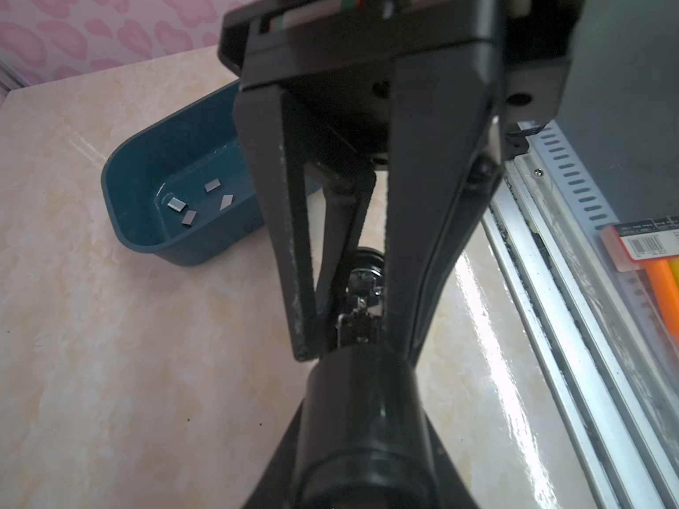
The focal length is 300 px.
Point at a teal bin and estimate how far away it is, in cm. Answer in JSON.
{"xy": [186, 152], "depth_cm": 38.3}
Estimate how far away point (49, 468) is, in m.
0.26
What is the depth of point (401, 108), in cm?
6.5
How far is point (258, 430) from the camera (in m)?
0.26
